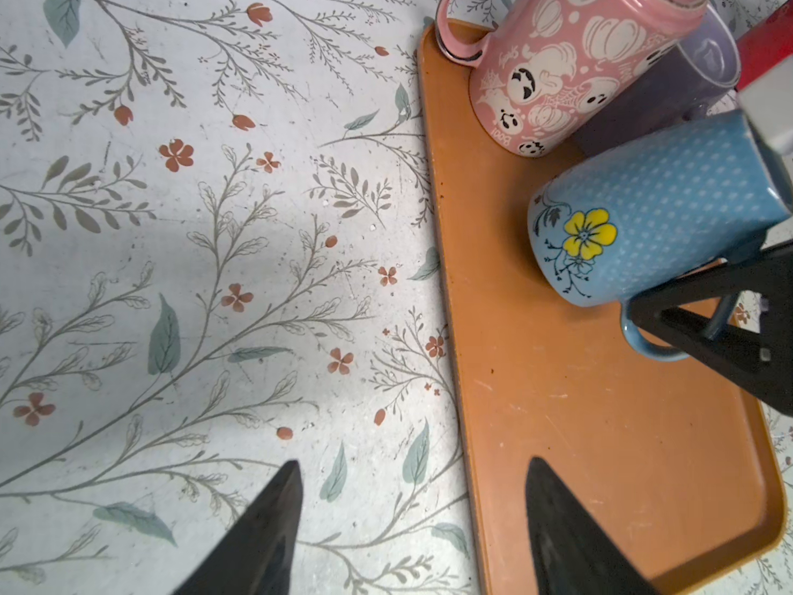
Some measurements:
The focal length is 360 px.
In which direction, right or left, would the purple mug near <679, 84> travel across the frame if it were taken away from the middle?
right
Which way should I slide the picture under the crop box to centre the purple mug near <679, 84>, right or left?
left
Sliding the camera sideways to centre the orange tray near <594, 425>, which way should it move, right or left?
right
